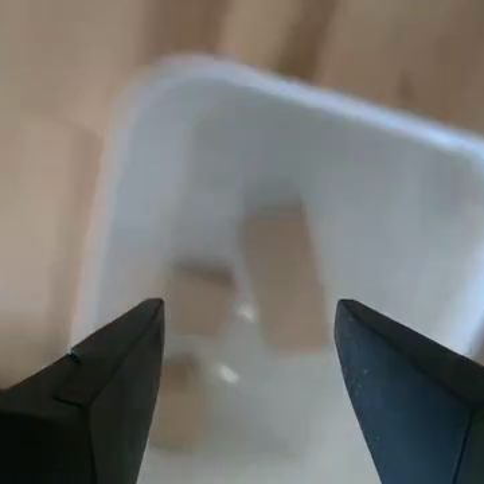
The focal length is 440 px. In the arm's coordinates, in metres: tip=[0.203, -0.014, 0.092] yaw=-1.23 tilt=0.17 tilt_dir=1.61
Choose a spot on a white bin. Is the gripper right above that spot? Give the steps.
White bin: pixel (453, 219)
Where the gripper would land: (274, 220)
Error right in the image ≈ 0.083 m
Error up in the image ≈ 0.003 m
Image right, in the arm's axes = (cos(yaw), sin(yaw)) = (cos(-1.23), sin(-1.23)) = (0.334, -0.942)
Image up, in the arm's axes = (-sin(yaw), cos(yaw)) = (0.942, 0.334)
Move = error right × image right + error up × image up = 0.083 × (0.334, -0.942) + 0.003 × (0.942, 0.334) = (0.031, -0.077) m
Goal = tip + move = (0.203, -0.014) + (0.031, -0.077) = (0.234, -0.091) m
Length of the move = √(0.031² + (-0.077)²) = 0.083 m
Lined up (within 0.02 m)? 0.083 ≥ 0.02, so no
